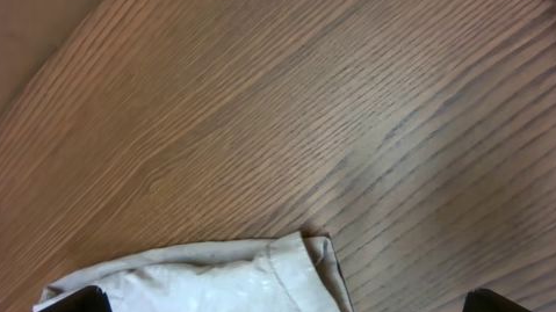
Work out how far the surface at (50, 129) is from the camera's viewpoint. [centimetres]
37.9 cm

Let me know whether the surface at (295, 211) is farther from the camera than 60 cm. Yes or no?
no

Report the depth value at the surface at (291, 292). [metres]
0.286 m

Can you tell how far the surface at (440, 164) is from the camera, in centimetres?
25.2 cm

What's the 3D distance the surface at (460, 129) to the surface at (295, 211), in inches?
5.1 in

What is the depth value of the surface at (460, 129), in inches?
9.8 in

